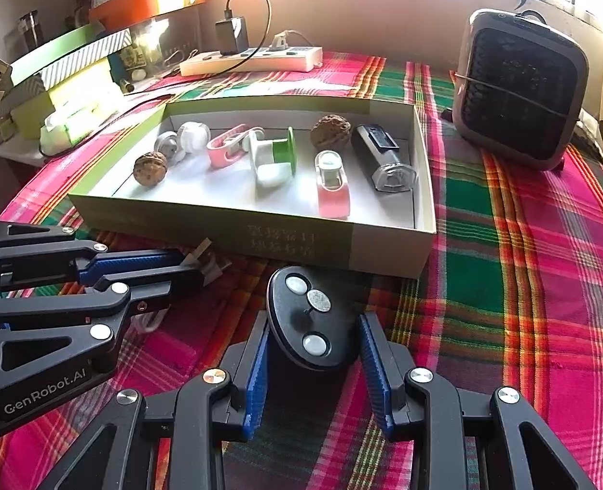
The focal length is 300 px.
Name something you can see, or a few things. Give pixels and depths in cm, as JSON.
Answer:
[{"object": "shallow green box", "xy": [220, 230], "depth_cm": 14.8}, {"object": "power strip", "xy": [251, 61], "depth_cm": 39.8}, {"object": "grey fan heater", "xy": [521, 88], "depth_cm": 16.2}, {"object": "small grey plug", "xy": [208, 264], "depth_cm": 14.3}, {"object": "black torch", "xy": [376, 158], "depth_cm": 18.2}]

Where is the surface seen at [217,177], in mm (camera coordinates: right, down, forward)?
(-63, -50, 213)

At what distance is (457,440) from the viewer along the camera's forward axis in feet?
0.16

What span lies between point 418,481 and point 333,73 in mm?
448

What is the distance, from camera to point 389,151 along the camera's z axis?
0.18 meters

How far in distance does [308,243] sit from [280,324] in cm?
4.8

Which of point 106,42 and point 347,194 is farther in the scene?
point 106,42

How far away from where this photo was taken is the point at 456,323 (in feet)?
0.42

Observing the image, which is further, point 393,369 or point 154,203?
point 154,203

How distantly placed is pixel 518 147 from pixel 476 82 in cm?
6.5

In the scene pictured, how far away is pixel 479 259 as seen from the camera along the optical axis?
0.15 meters

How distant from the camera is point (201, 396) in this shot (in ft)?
0.23

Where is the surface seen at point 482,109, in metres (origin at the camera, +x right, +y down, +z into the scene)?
(0.152, -0.115, 0.199)

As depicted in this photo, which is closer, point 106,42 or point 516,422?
point 516,422

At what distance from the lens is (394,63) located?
1.369 ft

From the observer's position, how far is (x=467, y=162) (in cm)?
21.1

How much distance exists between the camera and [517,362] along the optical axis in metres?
0.11

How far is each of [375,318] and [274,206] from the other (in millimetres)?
104
